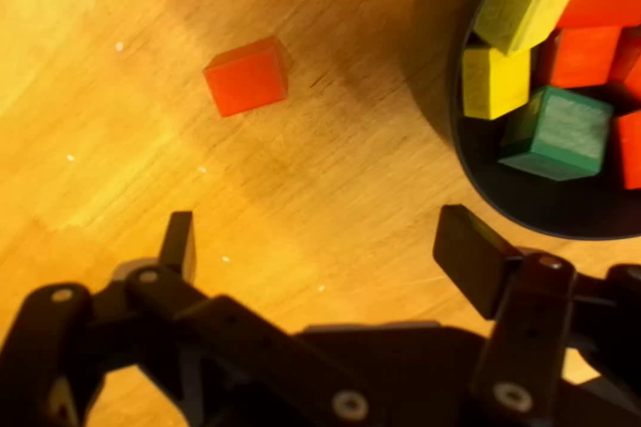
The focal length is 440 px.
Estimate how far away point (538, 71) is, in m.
0.225
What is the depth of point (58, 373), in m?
0.078
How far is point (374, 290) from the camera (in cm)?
31.1
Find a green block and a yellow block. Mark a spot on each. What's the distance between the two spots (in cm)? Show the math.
Green block: pixel (572, 132), depth ≈ 21.7 cm
Yellow block: pixel (496, 86), depth ≈ 21.0 cm
Offset in the image plane ≈ 4.6 cm
Depth offset = 21.7 - 21.0 = 0.7 cm
Distance = √(offset in the image plane² + depth offset²) = √(4.6² + 0.7²) = 4.7 cm
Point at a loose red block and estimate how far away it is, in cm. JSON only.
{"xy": [246, 81], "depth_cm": 22.3}
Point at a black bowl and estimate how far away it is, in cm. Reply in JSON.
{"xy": [538, 219], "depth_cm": 22.2}
